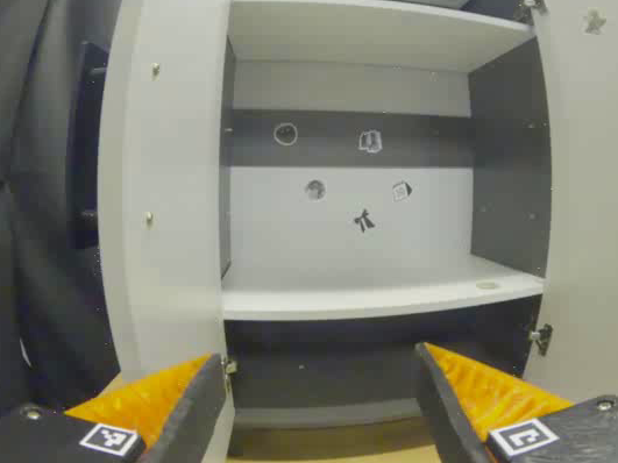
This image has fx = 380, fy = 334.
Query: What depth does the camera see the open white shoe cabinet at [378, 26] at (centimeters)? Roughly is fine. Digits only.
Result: 51
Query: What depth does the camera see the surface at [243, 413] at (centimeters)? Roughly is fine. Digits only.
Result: 49
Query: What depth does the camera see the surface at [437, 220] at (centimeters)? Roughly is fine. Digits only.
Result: 71
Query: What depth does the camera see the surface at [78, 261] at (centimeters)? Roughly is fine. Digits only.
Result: 71
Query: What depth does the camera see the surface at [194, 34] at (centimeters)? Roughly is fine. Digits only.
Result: 28
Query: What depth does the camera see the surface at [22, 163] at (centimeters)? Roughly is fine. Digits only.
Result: 69
